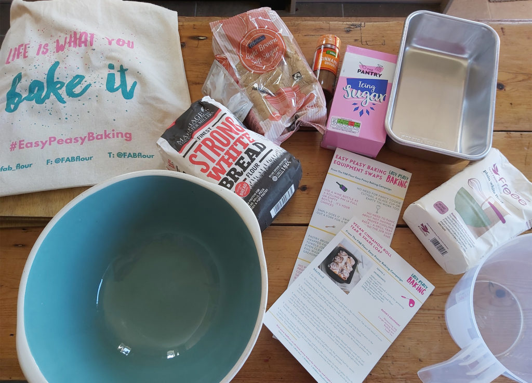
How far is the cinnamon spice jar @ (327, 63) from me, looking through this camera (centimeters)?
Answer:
It's about 59.7 centimeters away.
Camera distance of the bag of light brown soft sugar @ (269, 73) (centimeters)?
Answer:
58.5 centimeters from the camera.
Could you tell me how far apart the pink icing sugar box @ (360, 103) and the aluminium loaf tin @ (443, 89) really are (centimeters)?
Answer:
Close to 14.8 centimeters.
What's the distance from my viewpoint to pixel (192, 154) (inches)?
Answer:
That's 20.2 inches.
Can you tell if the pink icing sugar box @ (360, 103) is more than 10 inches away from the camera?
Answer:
Yes.
